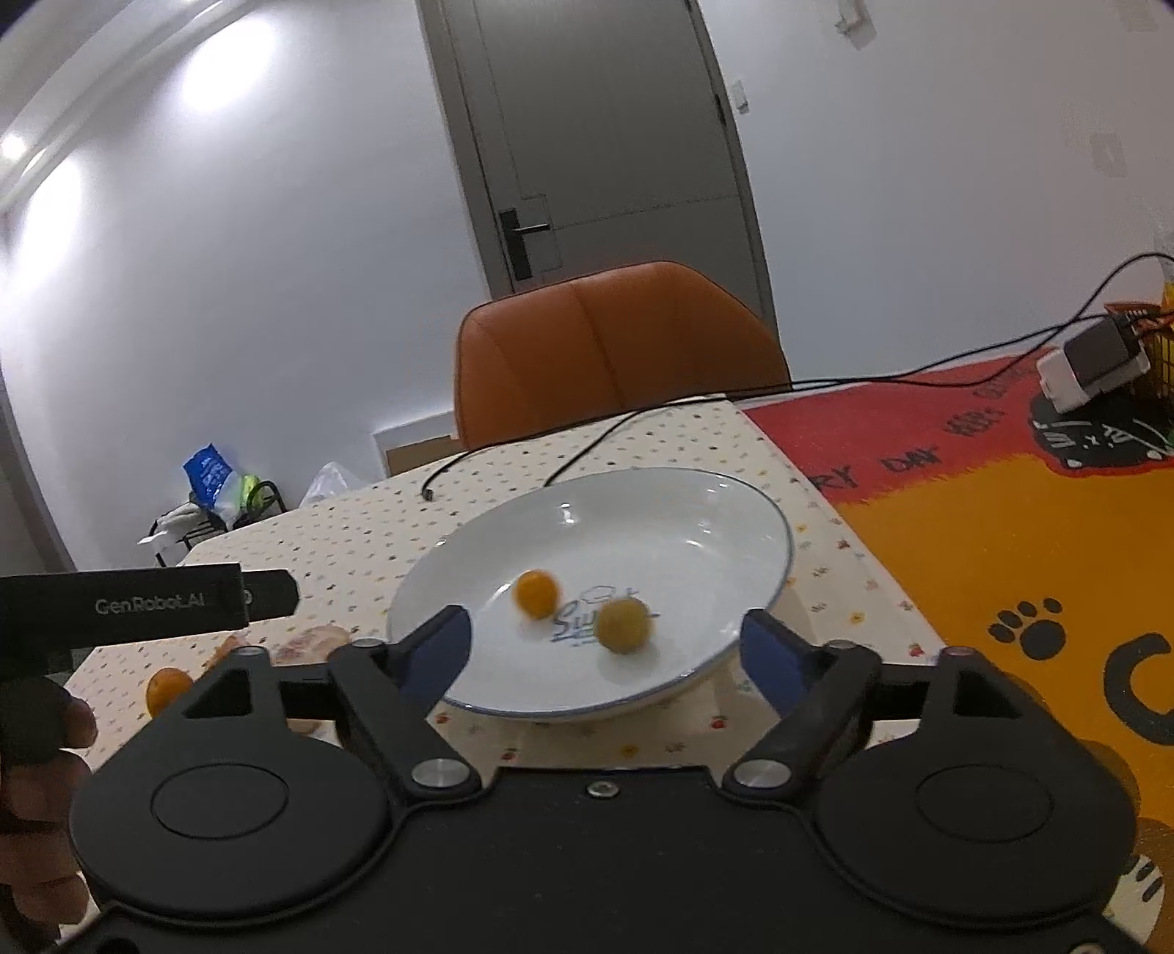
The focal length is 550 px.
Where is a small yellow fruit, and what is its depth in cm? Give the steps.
Location: (625, 621)
Endpoints: (595, 625), (651, 625)
Apparent size = 651 - 595 = 56 px
Real size ≈ 2.6 cm
Depth = focal length * real size / apparent size = 550 * 2.6 / 56 = 25.5 cm
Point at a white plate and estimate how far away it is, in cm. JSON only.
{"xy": [698, 544], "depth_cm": 30.3}
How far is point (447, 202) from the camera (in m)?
1.486
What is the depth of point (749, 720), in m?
0.199
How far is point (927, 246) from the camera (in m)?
0.799
